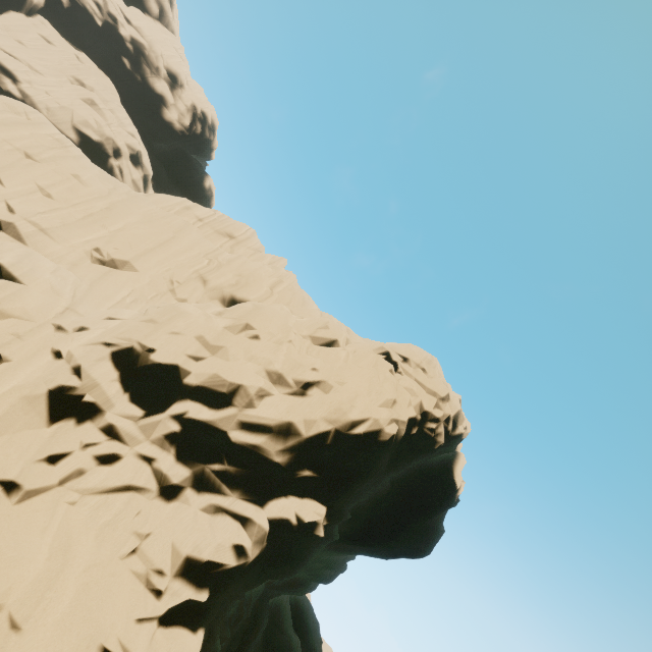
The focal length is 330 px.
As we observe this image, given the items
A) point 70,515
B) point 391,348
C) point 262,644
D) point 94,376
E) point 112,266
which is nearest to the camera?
point 70,515

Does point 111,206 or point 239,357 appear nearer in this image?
point 239,357

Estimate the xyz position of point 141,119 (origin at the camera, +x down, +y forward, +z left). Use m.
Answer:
(-46.27, 73.12, 41.48)

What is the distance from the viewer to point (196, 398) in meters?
12.4

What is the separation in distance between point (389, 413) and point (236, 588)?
8.53 metres

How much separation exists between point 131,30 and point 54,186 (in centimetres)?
7407

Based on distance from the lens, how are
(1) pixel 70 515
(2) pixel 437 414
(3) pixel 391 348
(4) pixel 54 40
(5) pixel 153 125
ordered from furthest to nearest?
1. (5) pixel 153 125
2. (4) pixel 54 40
3. (3) pixel 391 348
4. (2) pixel 437 414
5. (1) pixel 70 515

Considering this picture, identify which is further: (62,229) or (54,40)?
(54,40)

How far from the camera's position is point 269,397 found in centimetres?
1265

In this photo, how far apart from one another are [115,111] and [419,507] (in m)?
77.2

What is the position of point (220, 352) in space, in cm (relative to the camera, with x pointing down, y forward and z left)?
(110, 1331, 431)

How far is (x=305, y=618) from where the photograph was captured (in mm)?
35469

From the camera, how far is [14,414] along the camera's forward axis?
1015cm

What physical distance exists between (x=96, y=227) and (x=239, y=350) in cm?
1379

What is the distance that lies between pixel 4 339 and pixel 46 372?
1692 millimetres

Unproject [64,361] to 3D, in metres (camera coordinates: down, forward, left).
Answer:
(1.27, 11.77, 9.43)

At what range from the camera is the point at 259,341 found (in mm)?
14211

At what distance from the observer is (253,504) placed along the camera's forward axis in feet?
38.4

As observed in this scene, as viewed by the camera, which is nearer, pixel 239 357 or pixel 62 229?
pixel 239 357

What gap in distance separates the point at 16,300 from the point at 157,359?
5.44m

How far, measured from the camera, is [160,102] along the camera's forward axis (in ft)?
240

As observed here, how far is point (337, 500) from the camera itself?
1257cm

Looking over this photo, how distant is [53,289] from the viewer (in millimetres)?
13672
